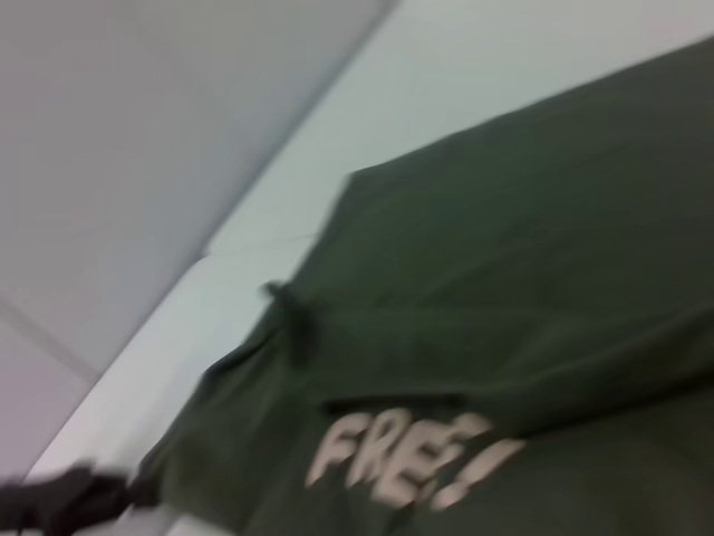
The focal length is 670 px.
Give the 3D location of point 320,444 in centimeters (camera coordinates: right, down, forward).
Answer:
(-2.9, 11.9, 46.3)

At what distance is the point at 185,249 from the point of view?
0.959 m

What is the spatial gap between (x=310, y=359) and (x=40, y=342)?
0.449 metres

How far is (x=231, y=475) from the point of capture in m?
0.506

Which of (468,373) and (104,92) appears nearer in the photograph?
(468,373)

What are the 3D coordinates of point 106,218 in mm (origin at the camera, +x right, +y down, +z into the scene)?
(-335, -68, 888)

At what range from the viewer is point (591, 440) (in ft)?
1.035

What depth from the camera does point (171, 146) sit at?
951 millimetres

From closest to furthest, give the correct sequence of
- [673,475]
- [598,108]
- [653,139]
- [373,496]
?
[673,475]
[373,496]
[653,139]
[598,108]

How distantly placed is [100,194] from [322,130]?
0.321 metres

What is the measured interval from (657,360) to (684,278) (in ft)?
0.229

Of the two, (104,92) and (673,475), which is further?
(104,92)

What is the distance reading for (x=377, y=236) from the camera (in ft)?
2.053

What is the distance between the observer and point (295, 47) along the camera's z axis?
1093 millimetres

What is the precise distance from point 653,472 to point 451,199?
1.099 feet

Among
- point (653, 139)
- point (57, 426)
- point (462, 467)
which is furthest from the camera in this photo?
point (57, 426)

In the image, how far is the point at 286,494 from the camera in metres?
0.451

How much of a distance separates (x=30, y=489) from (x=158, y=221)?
0.458 metres

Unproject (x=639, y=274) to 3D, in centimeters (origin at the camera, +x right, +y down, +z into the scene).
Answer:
(15.4, 0.2, 37.9)

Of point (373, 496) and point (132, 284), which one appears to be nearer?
point (373, 496)

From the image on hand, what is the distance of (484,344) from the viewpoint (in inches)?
16.60

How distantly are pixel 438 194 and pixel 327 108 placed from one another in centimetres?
50.1

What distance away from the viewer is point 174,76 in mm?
958
